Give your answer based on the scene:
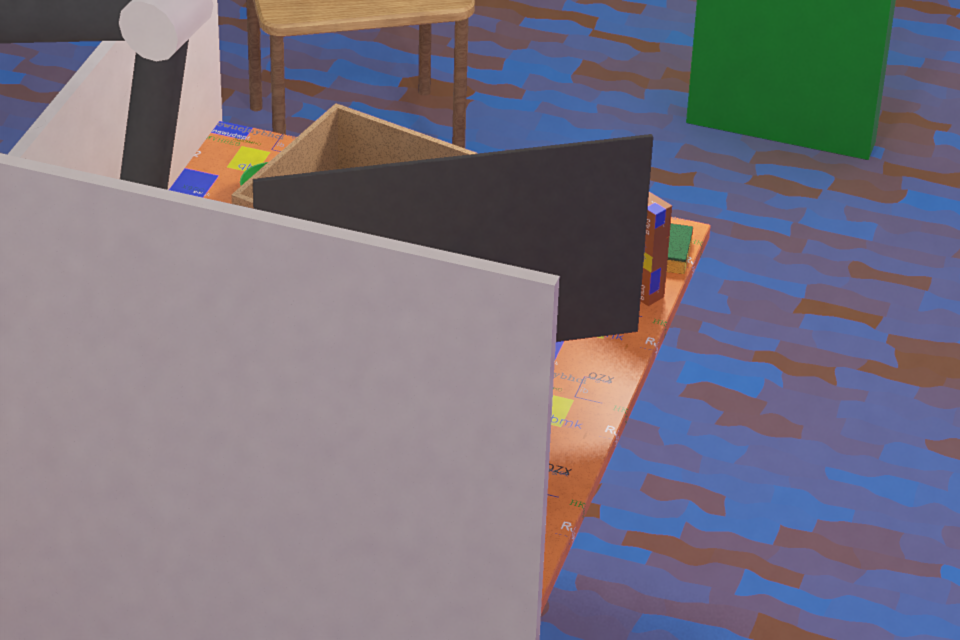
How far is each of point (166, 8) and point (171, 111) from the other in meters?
0.190

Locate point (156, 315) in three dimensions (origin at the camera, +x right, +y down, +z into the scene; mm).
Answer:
(-426, -6, 3497)

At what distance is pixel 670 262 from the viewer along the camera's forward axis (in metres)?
4.243

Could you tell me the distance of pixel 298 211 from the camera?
3678 mm

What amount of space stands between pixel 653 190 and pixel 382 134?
150.8cm

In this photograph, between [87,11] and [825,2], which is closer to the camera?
[87,11]

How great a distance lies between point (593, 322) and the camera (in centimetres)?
392.6

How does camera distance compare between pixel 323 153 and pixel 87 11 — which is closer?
pixel 87 11

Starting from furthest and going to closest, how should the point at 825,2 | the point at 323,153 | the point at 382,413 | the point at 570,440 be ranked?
the point at 825,2 → the point at 323,153 → the point at 570,440 → the point at 382,413

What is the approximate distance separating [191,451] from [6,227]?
0.402 metres

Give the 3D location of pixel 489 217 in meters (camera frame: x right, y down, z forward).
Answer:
(0.013, -0.145, 3.761)

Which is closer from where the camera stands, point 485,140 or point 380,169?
point 380,169

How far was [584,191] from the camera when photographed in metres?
3.771

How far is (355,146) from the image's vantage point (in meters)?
4.326

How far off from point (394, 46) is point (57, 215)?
273.4 centimetres

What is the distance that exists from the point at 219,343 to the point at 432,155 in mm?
855

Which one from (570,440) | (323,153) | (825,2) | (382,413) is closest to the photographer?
(382,413)

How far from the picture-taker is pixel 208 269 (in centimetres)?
341.9

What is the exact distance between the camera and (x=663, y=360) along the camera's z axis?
17.193 feet

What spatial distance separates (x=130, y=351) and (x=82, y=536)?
381 millimetres

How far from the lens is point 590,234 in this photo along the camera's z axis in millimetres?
3822

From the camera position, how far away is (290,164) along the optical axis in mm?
4221

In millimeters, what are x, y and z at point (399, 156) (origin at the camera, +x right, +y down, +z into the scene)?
(-130, -264, 4287)
